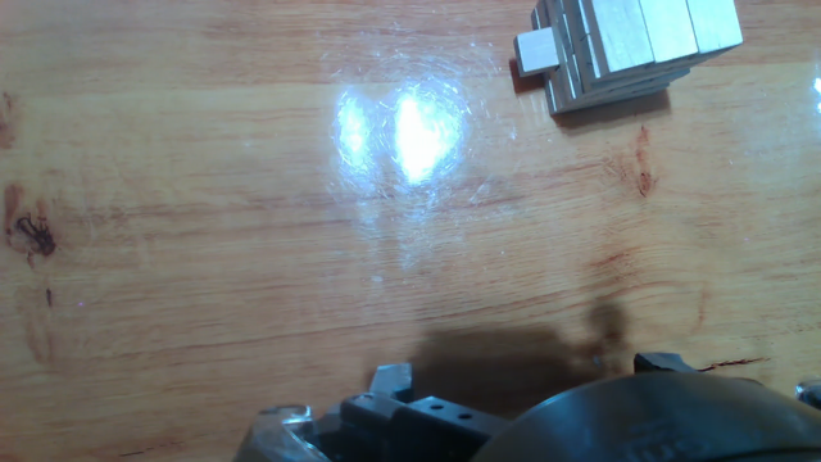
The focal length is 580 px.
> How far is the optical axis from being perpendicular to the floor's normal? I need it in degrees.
89
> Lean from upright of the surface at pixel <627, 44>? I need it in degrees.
88
